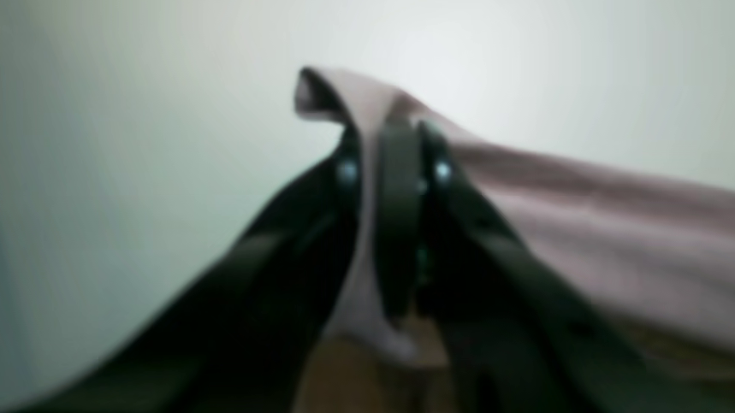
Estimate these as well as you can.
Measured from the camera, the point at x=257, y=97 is 20.1 centimetres away.
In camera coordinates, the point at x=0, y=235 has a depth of 19.8 centimetres.
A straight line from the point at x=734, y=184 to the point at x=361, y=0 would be 17.1 centimetres long.
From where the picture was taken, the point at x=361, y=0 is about 20.6 centimetres away.
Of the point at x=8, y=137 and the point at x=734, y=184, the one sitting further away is the point at x=8, y=137.
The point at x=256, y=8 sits 20.9 centimetres from the camera.
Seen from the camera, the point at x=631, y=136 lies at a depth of 18.3 centimetres.
